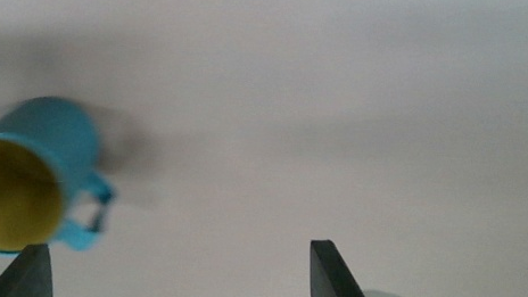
TCP to the cup located at (15, 173) along tool axis ... 0.176 m
lateral correction for the cup located at (15, 173) ... left
